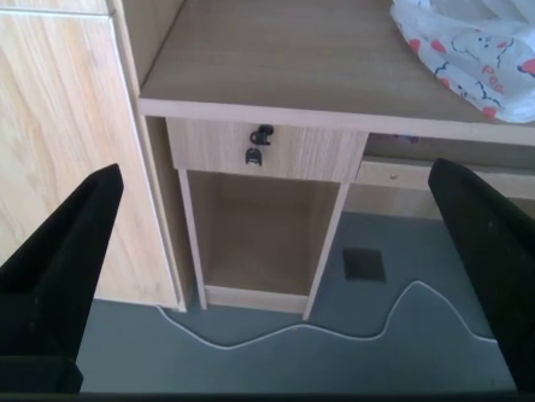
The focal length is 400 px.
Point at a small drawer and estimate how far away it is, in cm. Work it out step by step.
Position in the image: (307, 153)
Opposite edges: (171, 143), (360, 158)
Apparent size = √((360 - 171)² + (158 - 143)²) = 190 px
Actual size ≈ 29.2 cm
Distance from the camera = focal length · actual size / apparent size = 400 · 29.2 / 190 = 61.5 cm
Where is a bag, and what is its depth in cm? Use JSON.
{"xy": [498, 29], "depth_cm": 50.0}
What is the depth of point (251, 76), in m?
0.59
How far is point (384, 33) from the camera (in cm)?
67.4
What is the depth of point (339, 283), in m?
1.15
